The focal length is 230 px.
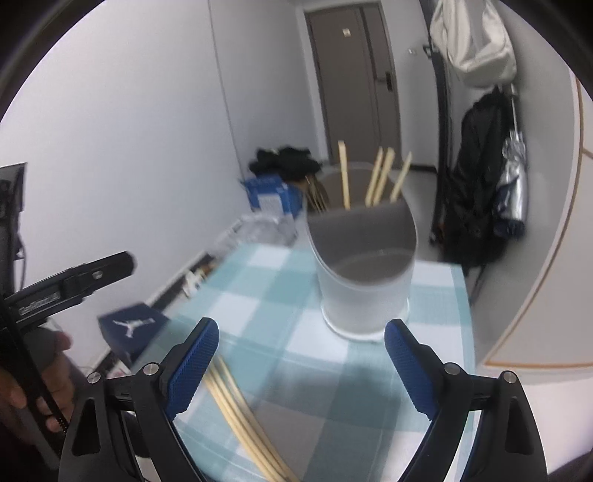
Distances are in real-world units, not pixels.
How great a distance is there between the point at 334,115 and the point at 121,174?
2207mm

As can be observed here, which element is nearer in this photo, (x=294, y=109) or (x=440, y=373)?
(x=440, y=373)

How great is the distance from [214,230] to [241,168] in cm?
44.0

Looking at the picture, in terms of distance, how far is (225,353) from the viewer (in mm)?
271

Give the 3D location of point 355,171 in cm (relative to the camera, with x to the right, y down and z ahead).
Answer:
(5.9, -9.6, 23.8)

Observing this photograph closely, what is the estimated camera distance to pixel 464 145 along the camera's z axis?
357 mm

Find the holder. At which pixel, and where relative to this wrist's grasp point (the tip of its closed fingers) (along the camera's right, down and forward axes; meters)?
[365,282], offset (0.058, -0.013, 0.080)

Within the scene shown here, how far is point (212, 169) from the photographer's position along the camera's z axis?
1.12 meters

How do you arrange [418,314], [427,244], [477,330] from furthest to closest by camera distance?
[427,244], [477,330], [418,314]

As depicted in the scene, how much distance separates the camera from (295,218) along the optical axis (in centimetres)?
148.8

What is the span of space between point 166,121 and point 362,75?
198.6 centimetres

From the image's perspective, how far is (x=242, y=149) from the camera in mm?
1312

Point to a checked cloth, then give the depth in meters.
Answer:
(282, 282), 0.370 meters

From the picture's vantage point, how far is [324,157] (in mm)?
2472

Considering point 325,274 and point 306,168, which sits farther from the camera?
point 306,168

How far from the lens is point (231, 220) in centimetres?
132.6

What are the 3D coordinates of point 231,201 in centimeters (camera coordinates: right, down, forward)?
(-43.4, -33.9, 130.2)

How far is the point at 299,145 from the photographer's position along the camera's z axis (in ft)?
6.55

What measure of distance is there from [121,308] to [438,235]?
152.7cm
